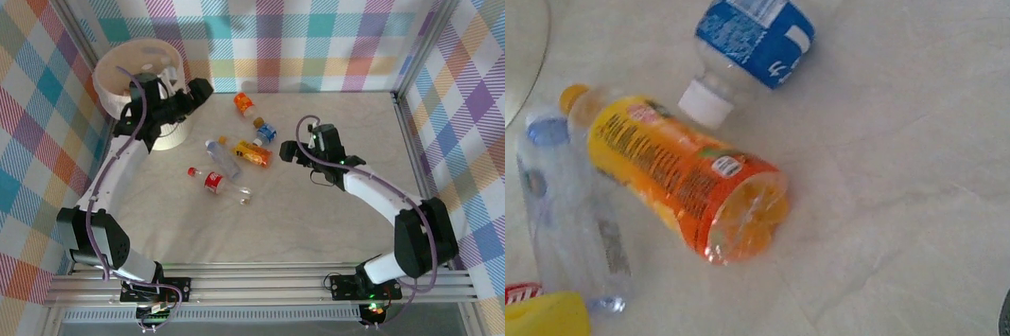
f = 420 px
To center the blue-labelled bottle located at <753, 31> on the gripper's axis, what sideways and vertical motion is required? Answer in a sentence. Adjust 2.1 cm to the left and 3.1 cm up.
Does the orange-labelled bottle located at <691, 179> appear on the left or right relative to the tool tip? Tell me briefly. Left for the orange-labelled bottle located at <691, 179>.
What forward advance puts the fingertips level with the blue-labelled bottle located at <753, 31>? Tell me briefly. The blue-labelled bottle located at <753, 31>: 17.2 cm.
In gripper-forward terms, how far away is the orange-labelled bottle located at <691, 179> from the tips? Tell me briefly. Estimated 12.1 cm.
